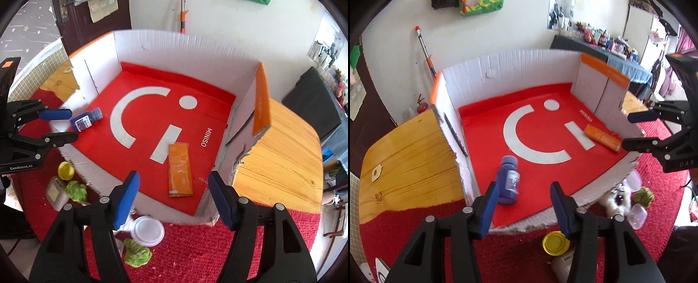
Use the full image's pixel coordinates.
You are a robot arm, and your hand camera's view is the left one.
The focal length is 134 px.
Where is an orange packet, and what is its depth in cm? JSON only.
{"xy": [180, 170], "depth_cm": 18.4}
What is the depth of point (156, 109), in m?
0.23
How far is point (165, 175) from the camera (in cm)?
18.3
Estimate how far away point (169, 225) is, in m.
0.15
